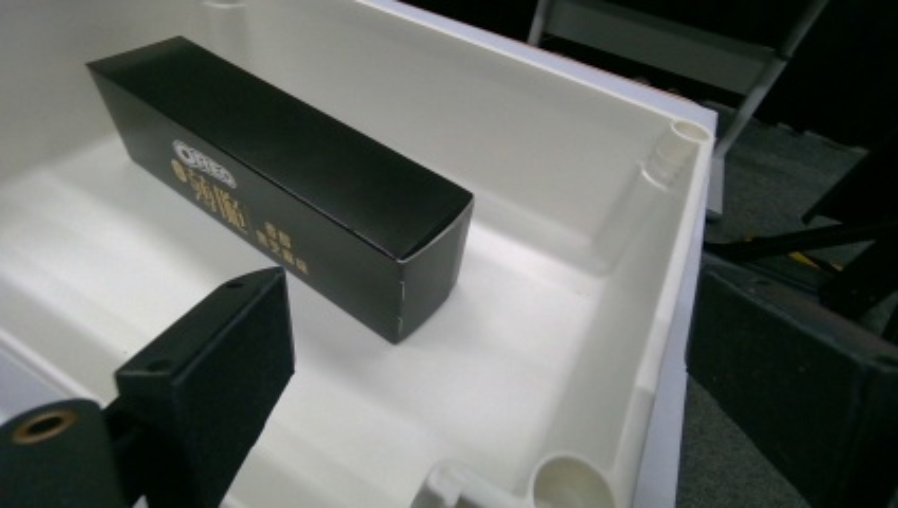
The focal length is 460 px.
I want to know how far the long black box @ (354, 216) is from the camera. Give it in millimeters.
166 mm
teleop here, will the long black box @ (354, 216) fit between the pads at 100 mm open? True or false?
true
